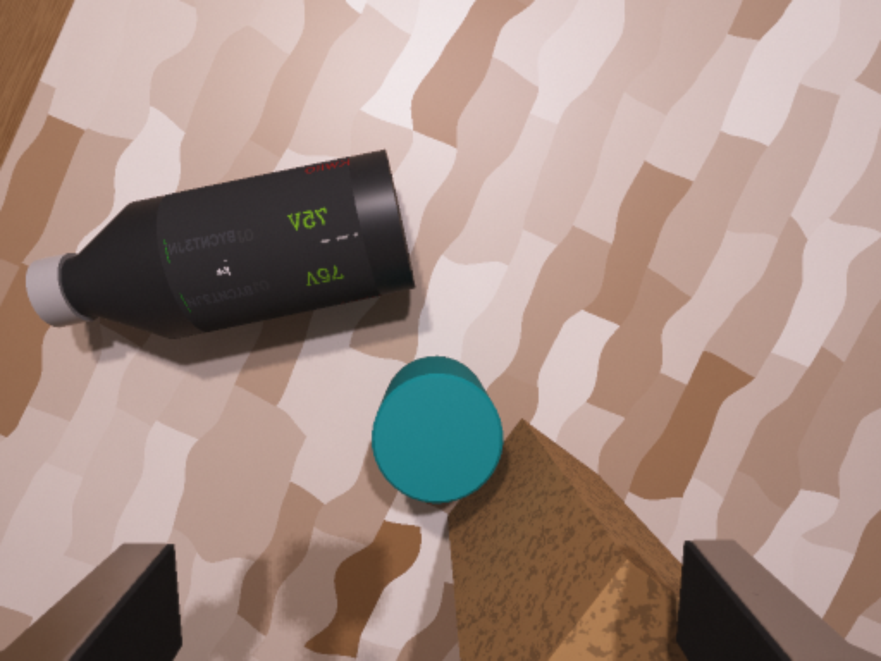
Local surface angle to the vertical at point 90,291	57 degrees
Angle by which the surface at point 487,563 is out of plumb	0 degrees
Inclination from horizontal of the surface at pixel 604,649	0 degrees
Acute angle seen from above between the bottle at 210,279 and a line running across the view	12 degrees
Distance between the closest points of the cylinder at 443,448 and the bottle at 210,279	33 mm
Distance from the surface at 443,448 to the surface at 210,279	110 mm
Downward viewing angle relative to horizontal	86 degrees
